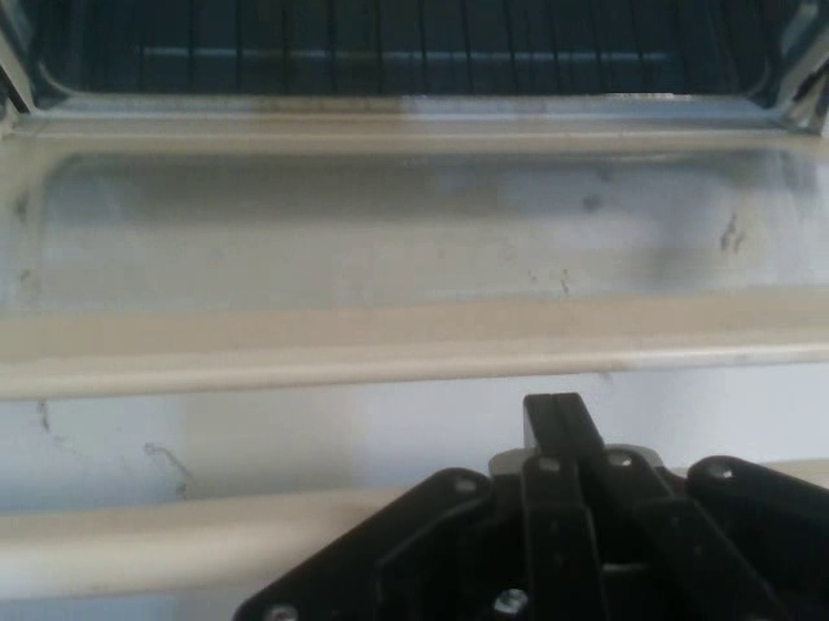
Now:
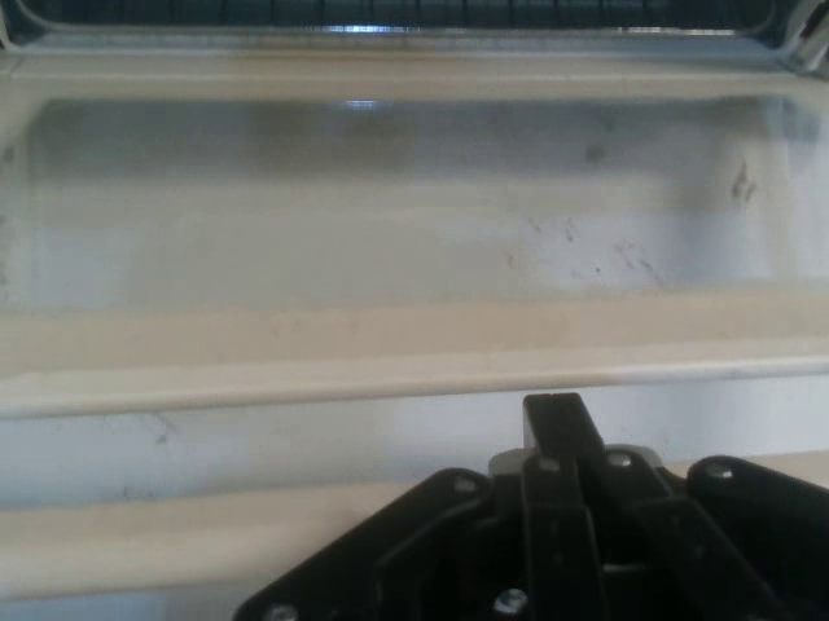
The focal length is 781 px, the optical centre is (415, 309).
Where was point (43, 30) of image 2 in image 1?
[65, 96]
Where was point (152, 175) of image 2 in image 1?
[168, 226]
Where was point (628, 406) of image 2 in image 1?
hidden
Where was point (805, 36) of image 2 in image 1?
[796, 99]
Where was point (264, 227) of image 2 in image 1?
[275, 278]
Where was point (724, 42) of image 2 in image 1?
[720, 103]
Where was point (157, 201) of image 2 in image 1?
[173, 252]
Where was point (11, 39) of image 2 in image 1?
[35, 104]
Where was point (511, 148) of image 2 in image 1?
[510, 198]
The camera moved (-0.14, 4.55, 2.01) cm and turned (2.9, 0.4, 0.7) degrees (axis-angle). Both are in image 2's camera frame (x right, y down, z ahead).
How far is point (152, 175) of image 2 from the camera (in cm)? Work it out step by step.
Match in image 1: (168, 226)
Lens distortion: small
Corrected for the turn = (168, 226) rotated by (-2.9, -0.4, -0.7) degrees = (162, 269)
Parallax in y = 269 - 175 = 94 px
Pixels from centre = 269 - 309 = -40 px
Depth = (focal length × move down - pixels from centre × move ahead) / parallax = (781 × 4.55 - (-40) × 2.01) / 94 = (3553.55 - (-80.4)) / 94 = 3633.95 / 94 = 38.7 cm
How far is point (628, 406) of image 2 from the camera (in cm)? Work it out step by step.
Match in image 1: hidden, so can't triangulate
Estimated depth ≈ 36.3 cm
